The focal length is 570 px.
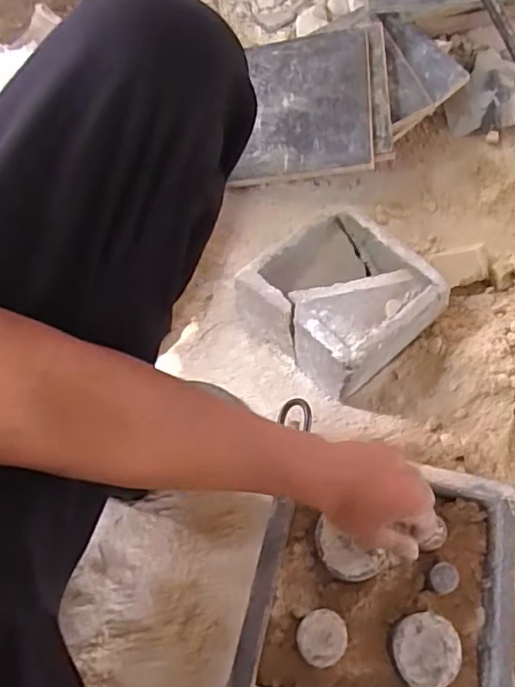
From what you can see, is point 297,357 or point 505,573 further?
point 297,357

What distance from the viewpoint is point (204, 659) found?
632 millimetres

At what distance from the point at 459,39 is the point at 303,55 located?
1.278ft

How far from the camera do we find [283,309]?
693 millimetres

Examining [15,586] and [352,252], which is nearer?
[15,586]

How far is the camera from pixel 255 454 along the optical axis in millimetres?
402

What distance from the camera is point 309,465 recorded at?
434 mm

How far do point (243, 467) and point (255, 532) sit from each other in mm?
307

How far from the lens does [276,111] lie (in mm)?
886

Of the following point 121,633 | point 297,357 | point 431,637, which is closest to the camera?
point 431,637

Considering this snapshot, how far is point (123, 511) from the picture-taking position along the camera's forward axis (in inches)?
27.59

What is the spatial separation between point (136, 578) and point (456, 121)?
86.1cm

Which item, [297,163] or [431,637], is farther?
[297,163]

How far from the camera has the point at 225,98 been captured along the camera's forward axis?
34.9 centimetres

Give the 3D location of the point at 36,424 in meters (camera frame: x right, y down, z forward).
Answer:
(-0.110, 0.040, 0.317)

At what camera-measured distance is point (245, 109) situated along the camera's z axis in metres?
0.360

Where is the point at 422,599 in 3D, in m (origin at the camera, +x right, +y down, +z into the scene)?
(0.165, 0.249, 0.559)

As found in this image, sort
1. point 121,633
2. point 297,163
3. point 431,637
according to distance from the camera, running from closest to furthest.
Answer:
point 431,637 < point 121,633 < point 297,163

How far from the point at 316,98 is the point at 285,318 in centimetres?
39.0

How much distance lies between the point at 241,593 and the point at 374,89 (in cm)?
72.2

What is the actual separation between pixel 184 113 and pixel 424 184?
0.648 meters

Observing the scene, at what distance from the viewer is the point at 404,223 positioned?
865mm

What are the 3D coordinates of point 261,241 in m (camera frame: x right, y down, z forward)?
(0.012, -0.158, 0.867)
